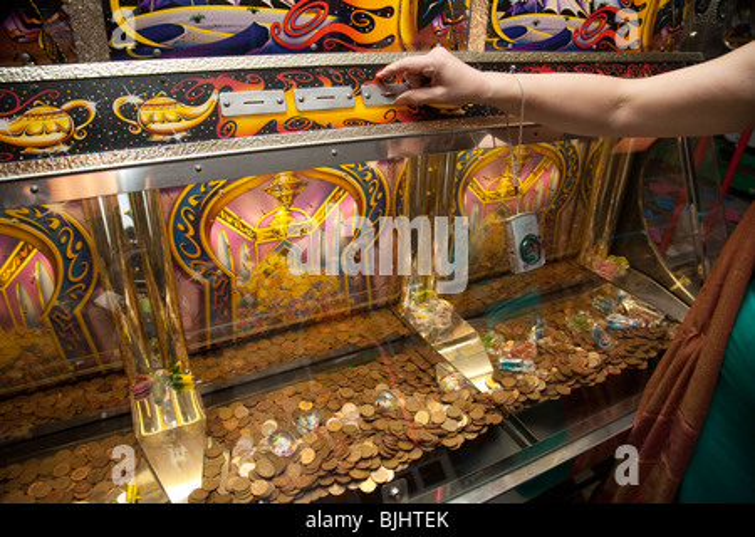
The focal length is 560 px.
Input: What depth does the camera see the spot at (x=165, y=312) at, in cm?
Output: 97.9 centimeters
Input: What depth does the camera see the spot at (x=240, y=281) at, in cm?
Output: 112.3 centimeters
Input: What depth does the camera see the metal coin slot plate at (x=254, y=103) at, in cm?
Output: 79.1 centimeters
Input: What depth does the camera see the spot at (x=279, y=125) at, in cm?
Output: 81.2 centimeters
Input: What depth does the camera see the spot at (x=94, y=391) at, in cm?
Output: 105.2 centimeters
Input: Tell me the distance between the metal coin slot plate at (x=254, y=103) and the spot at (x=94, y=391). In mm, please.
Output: 642 millimeters
